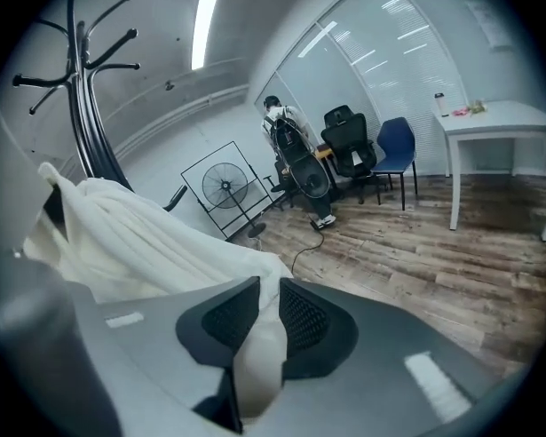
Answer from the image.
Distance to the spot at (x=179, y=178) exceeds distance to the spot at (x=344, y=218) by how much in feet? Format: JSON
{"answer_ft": 2.8}
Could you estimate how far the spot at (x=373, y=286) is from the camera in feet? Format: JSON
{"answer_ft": 2.4}
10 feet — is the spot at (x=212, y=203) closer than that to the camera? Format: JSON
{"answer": true}
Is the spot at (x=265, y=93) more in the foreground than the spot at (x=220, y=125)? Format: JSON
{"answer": true}
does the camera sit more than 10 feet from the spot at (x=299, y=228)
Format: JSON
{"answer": false}
